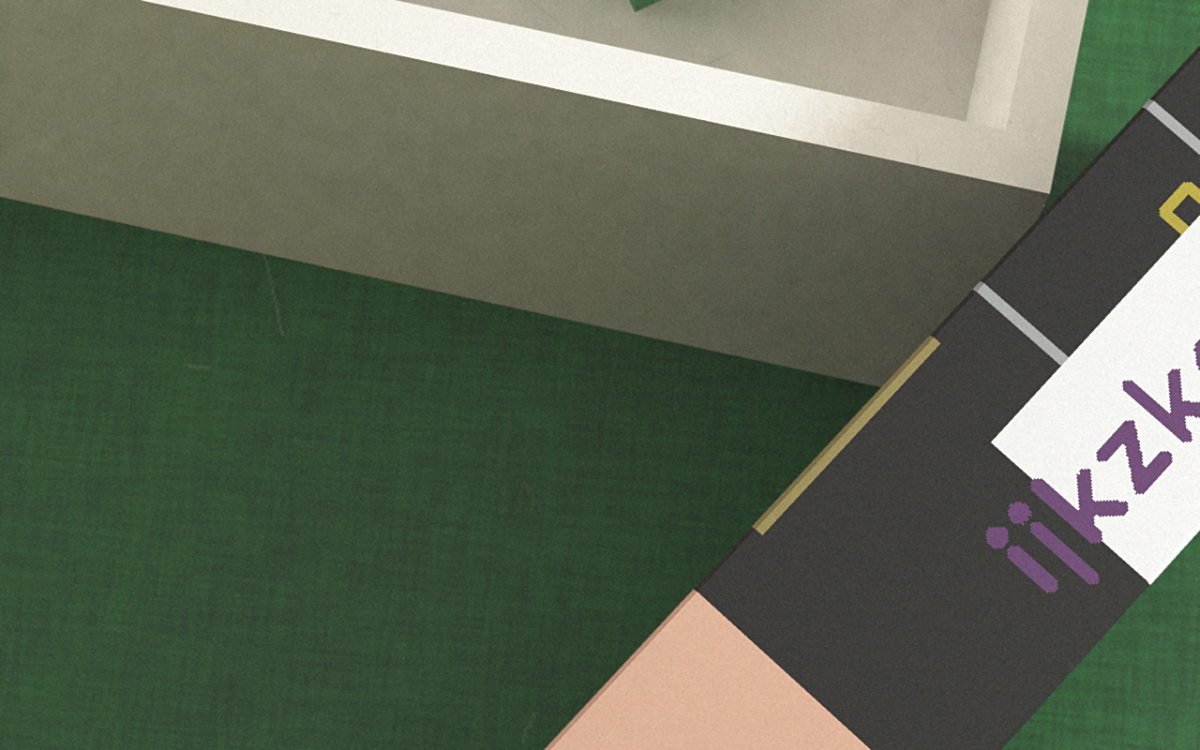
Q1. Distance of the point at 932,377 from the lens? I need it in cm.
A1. 56.8 centimeters

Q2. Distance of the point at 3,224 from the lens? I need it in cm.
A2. 78.1 centimeters

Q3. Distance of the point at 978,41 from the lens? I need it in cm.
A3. 78.8 centimeters

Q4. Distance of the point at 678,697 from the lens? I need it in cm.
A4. 55.6 centimeters

